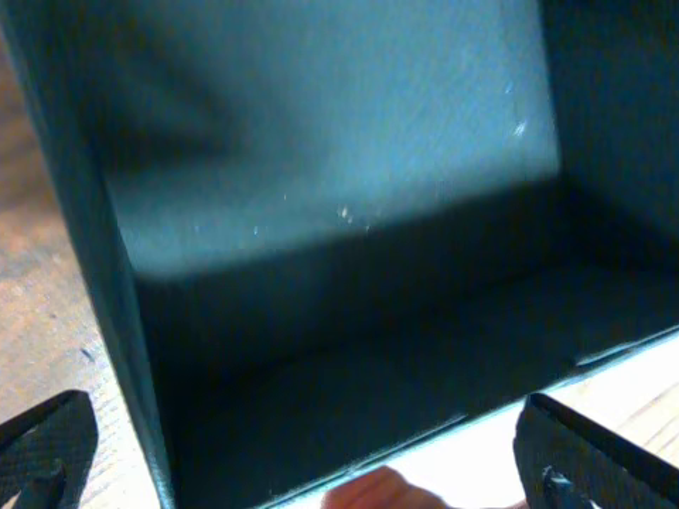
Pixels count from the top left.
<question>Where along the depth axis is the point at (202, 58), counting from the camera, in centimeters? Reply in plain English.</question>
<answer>Measured from the camera, the point at (202, 58) is 15.9 cm away.</answer>
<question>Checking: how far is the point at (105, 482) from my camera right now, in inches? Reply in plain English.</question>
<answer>The depth of the point at (105, 482) is 6.6 in.</answer>
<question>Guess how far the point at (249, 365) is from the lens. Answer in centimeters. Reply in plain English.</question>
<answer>The depth of the point at (249, 365) is 17.8 cm.</answer>
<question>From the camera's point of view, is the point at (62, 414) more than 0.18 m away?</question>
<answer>No.</answer>
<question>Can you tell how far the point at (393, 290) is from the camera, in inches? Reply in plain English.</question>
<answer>The point at (393, 290) is at a depth of 7.7 in.</answer>
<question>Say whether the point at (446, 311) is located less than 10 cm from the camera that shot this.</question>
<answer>No.</answer>
